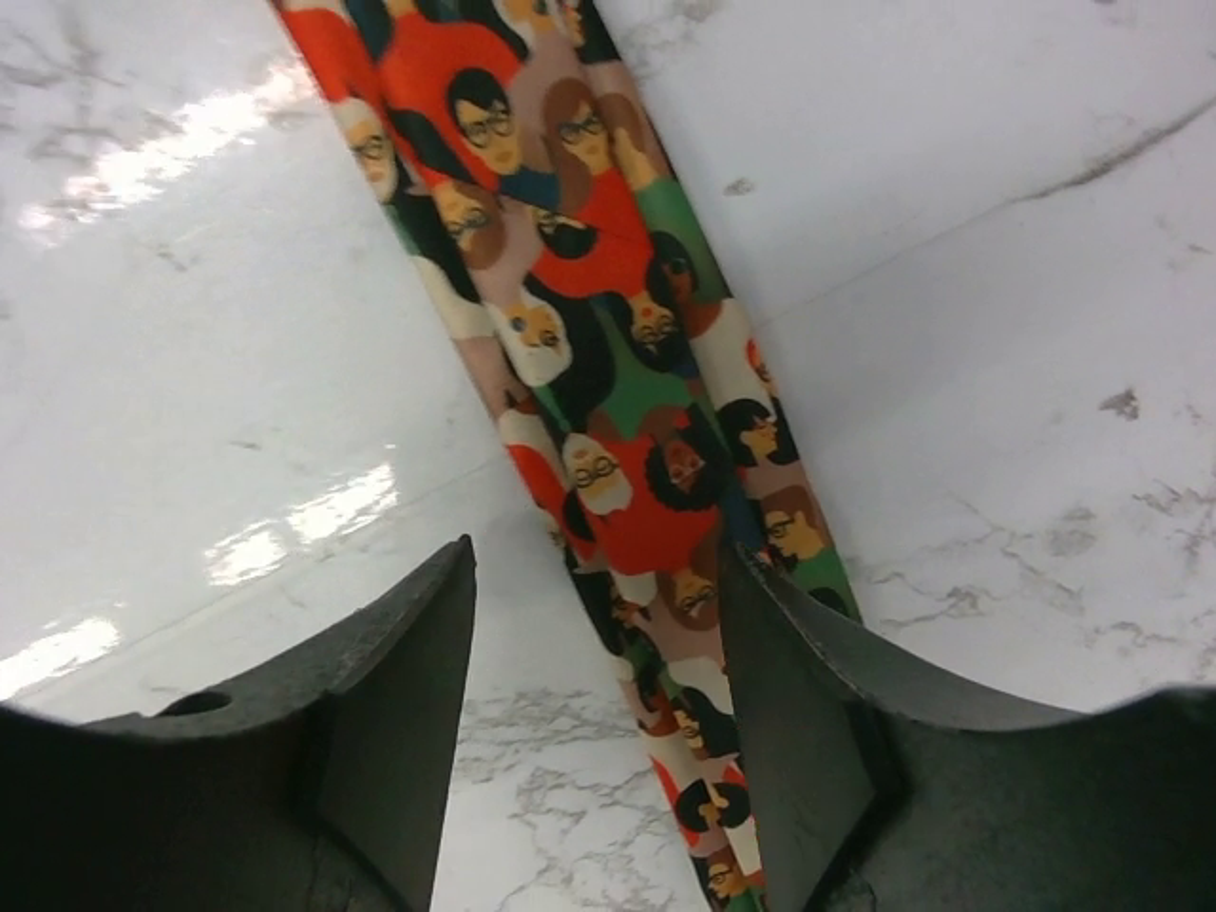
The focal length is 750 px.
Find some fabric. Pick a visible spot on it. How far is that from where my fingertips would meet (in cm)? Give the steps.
Where the fingertips would meet: at (595, 561), depth: about 14.9 cm
Fabric: at (496, 124), depth: about 12.6 cm
Ahead = object depth - fingertip depth = 12.6 - 14.9 = -2.3 cm
Right of the fingertips: about -1.6 cm
Down from the fingertips: about -7.7 cm
Straight-line distance = sqrt(ahead^2 + right^2 + down^2) = sqrt((-2.3)^2 + (-1.6)^2 + (-7.7)^2) = 8.2 cm
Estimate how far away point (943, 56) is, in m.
0.142
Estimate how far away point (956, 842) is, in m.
0.056
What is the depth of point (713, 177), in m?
0.144
